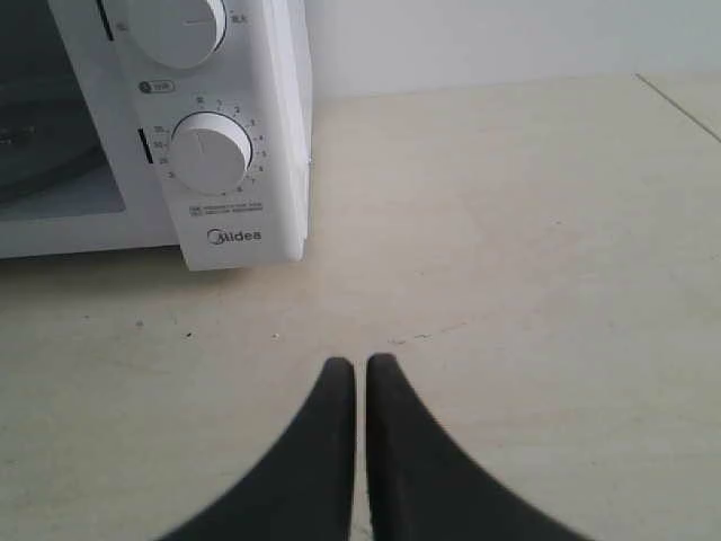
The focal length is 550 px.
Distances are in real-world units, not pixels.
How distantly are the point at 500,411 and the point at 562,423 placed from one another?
3.1 cm

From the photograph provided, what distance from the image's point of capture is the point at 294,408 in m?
0.310

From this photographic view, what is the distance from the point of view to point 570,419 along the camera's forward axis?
0.965 ft

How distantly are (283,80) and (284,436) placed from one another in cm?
27.6

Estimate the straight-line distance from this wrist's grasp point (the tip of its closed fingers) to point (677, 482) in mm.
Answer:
220

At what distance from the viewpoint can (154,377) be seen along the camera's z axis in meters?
0.335

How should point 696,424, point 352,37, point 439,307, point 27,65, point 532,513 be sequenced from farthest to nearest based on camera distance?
point 352,37
point 27,65
point 439,307
point 696,424
point 532,513

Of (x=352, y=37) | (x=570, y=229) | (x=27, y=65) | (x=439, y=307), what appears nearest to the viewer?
(x=439, y=307)

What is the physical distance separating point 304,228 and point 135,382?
153 millimetres

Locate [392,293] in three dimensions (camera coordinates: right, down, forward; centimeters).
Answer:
(2.3, 3.2, 38.2)

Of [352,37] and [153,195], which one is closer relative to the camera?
[153,195]

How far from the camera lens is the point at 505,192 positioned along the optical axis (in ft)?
1.553

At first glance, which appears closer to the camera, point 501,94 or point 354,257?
point 354,257

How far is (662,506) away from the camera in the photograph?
0.837 feet

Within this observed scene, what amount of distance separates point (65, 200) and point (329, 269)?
204 mm

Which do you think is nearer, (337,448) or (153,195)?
(337,448)

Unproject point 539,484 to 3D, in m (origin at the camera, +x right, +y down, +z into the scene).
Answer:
(0.086, 0.113, 0.267)

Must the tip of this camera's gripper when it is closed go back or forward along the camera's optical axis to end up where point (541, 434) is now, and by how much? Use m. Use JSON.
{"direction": "forward", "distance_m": 0.168}

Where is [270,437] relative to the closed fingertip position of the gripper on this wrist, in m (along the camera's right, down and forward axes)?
(-0.048, 0.068, 0.177)

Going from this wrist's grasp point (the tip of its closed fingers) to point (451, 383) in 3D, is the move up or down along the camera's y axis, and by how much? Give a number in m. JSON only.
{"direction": "down", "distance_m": 0.045}

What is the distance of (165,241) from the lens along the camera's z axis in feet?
1.339

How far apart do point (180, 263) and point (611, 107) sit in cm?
46.2

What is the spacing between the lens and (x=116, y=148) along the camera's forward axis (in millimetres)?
348

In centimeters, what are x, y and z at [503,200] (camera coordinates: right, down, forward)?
(12.0, -3.9, 46.4)

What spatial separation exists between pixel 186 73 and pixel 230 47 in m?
0.028

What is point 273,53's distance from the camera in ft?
1.010

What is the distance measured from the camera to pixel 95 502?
0.275 metres
